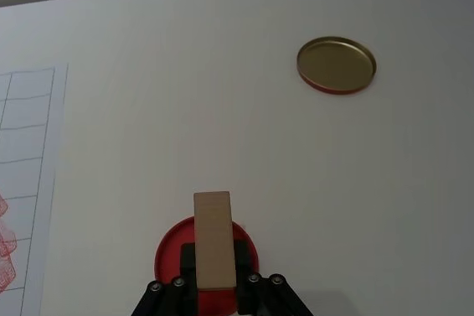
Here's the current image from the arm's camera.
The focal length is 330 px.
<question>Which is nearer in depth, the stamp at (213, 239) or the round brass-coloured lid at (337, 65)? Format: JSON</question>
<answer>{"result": "stamp"}</answer>
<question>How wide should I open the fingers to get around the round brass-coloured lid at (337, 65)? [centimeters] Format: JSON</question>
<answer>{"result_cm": 6.8}</answer>
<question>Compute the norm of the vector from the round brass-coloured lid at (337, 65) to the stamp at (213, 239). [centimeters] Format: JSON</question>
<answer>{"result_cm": 21.5}</answer>
